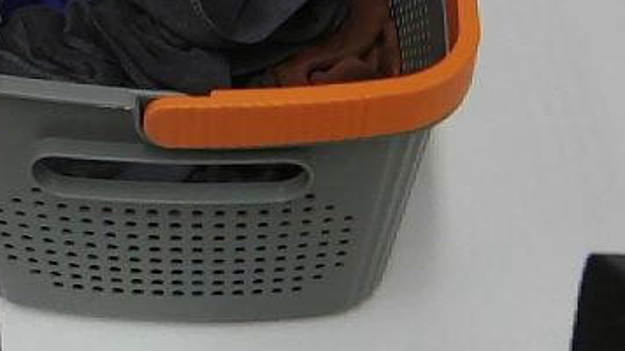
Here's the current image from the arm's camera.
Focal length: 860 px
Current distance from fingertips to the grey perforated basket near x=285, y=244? 30.0 cm
